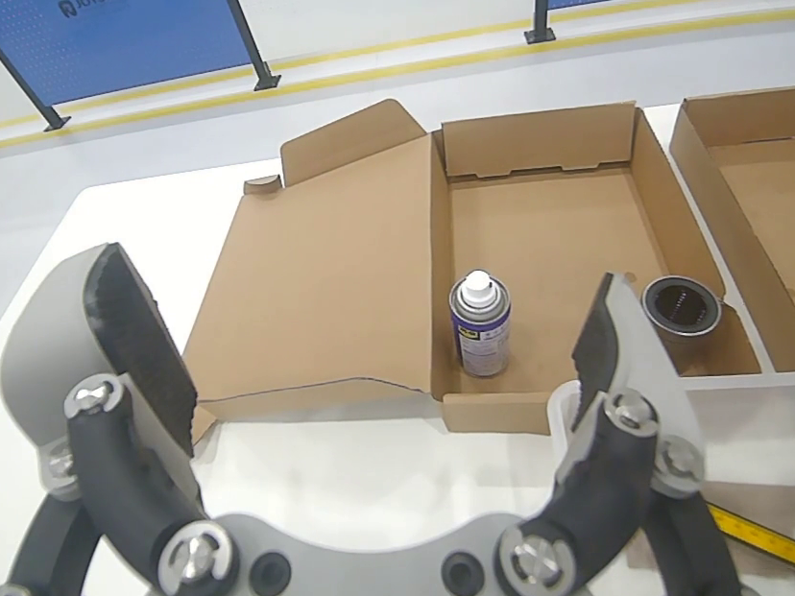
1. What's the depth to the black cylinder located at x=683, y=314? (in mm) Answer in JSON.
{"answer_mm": 330}
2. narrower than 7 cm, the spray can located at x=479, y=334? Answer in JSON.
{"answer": true}
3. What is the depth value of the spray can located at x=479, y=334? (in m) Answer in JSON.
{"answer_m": 0.334}
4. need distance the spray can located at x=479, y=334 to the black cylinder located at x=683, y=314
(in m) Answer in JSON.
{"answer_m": 0.151}
